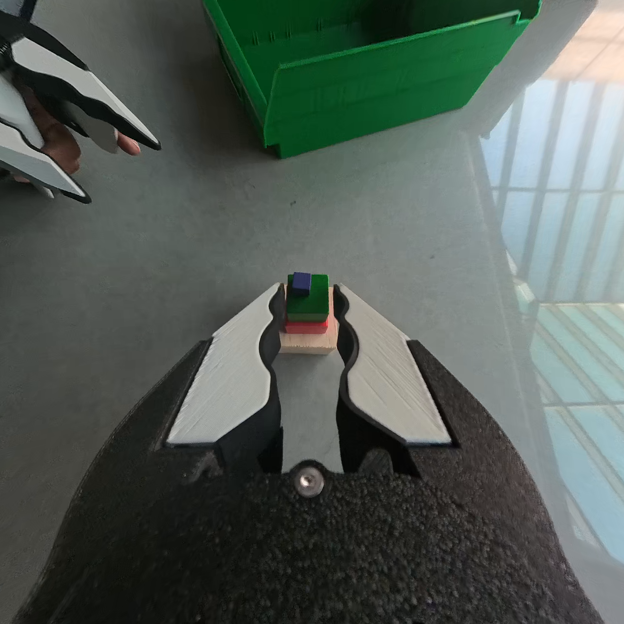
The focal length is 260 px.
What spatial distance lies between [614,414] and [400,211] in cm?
29.3

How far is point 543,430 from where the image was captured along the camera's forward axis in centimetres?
24.7

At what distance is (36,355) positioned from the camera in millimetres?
233

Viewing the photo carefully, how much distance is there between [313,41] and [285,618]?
1.729 ft

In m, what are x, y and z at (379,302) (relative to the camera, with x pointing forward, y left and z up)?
(0.270, -0.069, 0.010)

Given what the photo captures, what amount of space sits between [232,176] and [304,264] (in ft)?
0.438

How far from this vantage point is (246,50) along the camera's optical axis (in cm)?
34.5

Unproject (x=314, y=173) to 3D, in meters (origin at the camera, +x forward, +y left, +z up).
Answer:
(0.306, -0.003, 0.162)

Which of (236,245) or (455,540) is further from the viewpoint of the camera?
(236,245)

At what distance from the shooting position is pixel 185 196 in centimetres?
28.6

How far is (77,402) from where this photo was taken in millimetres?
226

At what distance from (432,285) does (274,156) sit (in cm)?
23.2

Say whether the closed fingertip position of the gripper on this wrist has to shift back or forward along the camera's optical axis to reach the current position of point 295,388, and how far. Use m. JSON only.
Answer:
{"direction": "forward", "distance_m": 0.090}

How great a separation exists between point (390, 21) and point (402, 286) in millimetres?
411

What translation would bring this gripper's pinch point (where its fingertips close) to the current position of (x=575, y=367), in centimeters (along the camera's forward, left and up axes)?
(11.3, -26.7, -7.0)

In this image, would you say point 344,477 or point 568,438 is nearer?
point 344,477

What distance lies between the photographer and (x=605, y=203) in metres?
0.324

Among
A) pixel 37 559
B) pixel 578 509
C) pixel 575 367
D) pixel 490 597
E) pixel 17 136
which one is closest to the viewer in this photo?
pixel 490 597

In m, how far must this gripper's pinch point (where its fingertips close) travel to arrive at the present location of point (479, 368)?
0.209

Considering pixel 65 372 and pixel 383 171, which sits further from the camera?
pixel 383 171

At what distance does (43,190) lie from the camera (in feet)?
0.734

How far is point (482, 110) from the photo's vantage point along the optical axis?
0.350 meters

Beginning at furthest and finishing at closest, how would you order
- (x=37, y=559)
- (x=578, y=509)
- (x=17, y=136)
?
(x=578, y=509), (x=37, y=559), (x=17, y=136)

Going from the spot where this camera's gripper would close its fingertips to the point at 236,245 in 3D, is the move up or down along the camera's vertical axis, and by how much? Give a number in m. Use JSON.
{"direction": "up", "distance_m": 0.055}

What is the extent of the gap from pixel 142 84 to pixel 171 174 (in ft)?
0.454

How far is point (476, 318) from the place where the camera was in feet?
0.894

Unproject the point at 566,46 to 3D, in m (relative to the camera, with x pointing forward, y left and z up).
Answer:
(0.398, -0.387, 0.403)
